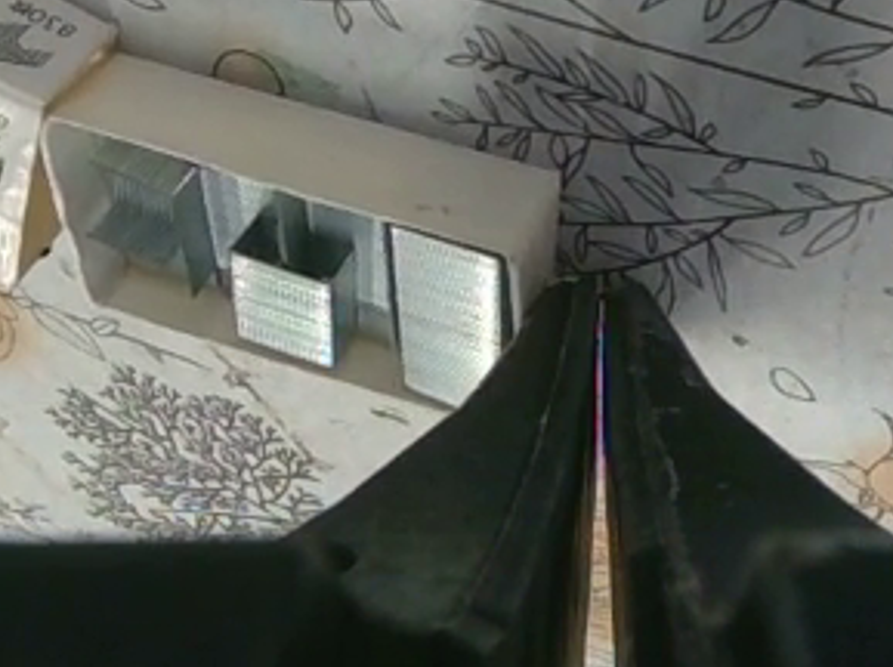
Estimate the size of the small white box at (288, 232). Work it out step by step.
Actual span ≈ 5.5 cm
Opposite edges: (47, 167), (533, 299)
Apparent span = √((533 - 47)² + (299 - 167)²) = 504 px
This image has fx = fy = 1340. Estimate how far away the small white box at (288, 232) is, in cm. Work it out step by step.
Depth = focal length · actual span / apparent span = 1340 · 5.5 / 504 = 14.6 cm
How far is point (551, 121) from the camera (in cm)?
13.8
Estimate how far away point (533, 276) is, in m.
0.141
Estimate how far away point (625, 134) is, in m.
0.136
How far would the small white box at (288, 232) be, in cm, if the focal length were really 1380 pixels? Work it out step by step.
Depth = focal length · actual span / apparent span = 1380 · 5.5 / 504 = 15.1 cm
